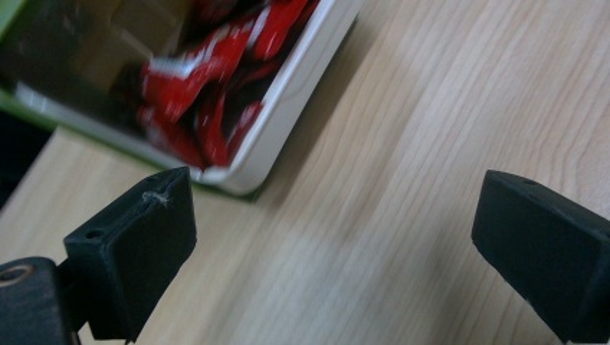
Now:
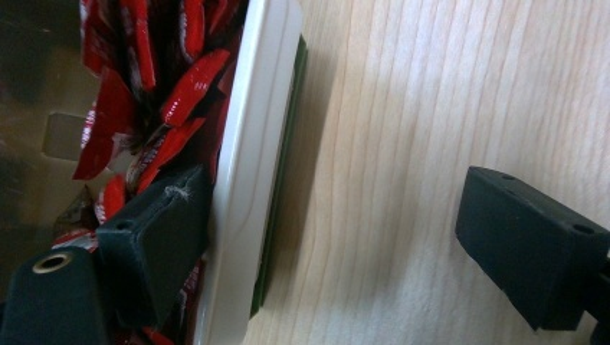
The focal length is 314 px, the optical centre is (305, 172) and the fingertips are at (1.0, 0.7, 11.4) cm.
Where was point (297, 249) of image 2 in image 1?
[301, 162]
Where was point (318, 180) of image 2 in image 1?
[336, 113]
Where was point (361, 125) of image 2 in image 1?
[382, 83]
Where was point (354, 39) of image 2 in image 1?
[397, 20]
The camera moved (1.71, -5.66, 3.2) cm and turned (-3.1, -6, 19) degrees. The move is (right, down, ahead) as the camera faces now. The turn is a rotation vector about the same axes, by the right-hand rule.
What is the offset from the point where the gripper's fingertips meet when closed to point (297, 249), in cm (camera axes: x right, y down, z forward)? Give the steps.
Match in image 1: (301, 162)
Lens distortion: small
Without the rotation = (301, 162) rotated by (3.1, 6, -19) degrees = (328, 142)
Parallax in y = 142 - 249 = -107 px
Pixels from centre = 142 - 172 = -30 px
Depth = (focal length * move down - pixels from centre * move ahead) / parallax = (314 * (-5.66) - (-30) * 3.2) / (-107) = (-1777.24 - (-96)) / (-107) = -1681.24 / (-107) = 15.7 cm
Right of the camera = (x - centre x) * depth / focal length = (297 - 305) * 15.7 / 314 = -0.4 cm
Down from the camera = (y - centre y) * depth / focal length = (249 - 172) * 15.7 / 314 = 3.8 cm
From the fingertips = (right, down, depth) - fingertips = (-0.4, 3.8, 15.7) - (1.0, 0.7, 11.4) = (-1.4, 3.1, 4.3) cm
Between the fingers? no
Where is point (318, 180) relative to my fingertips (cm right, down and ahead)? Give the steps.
Match in image 1: (336, 113)
Lens distortion: small
Without the rotation = (336, 113) rotated by (3.1, 6, -19) degrees = (345, 82)
Parallax in y = 82 - 180 = -98 px
Pixels from centre = 82 - 172 = -90 px
Depth = (focal length * move down - pixels from centre * move ahead) / parallax = (314 * (-5.66) - (-90) * 3.2) / (-98) = (-1777.24 - (-288)) / (-98) = -1489.24 / (-98) = 15.2 cm
Right of the camera = (x - centre x) * depth / focal length = (318 - 305) * 15.2 / 314 = 0.6 cm
Down from the camera = (y - centre y) * depth / focal length = (180 - 172) * 15.2 / 314 = 0.4 cm
From the fingertips = (right, down, depth) - fingertips = (0.6, 0.4, 15.2) - (1.0, 0.7, 11.4) = (-0.4, -0.3, 3.8) cm
Between the fingers? no
